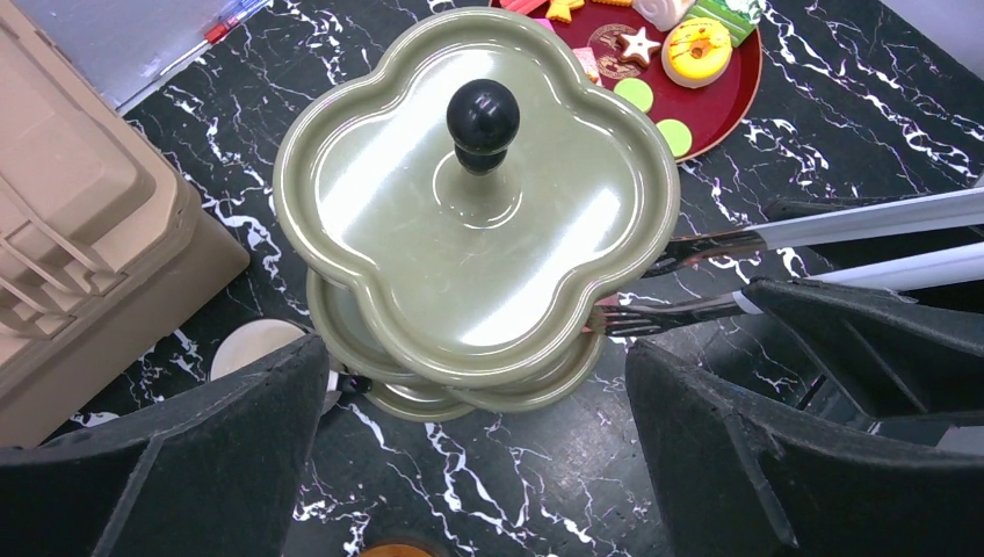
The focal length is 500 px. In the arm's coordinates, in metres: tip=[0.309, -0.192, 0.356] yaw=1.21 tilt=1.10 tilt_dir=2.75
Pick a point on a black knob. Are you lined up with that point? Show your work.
Black knob: pixel (483, 107)
Where the gripper would land if it went straight down: (465, 361)
Error right in the picture ≈ 0.003 m
Error up in the picture ≈ 0.091 m
Picture right, in the arm's axes = (cos(yaw), sin(yaw)) = (cos(1.21), sin(1.21)) = (0.353, 0.936)
Picture up, in the arm's axes = (-sin(yaw), cos(yaw)) = (-0.936, 0.353)
Move = error right × picture right + error up × picture up = 0.003 × (0.353, 0.936) + 0.091 × (-0.936, 0.353) = (-0.084, 0.035) m
Goal = tip + move = (0.309, -0.192) + (-0.084, 0.035) = (0.225, -0.157) m
Length of the move = √((-0.084)² + 0.035²) = 0.091 m
Lined up (within 0.02 m)? 0.091 ≥ 0.02, so no
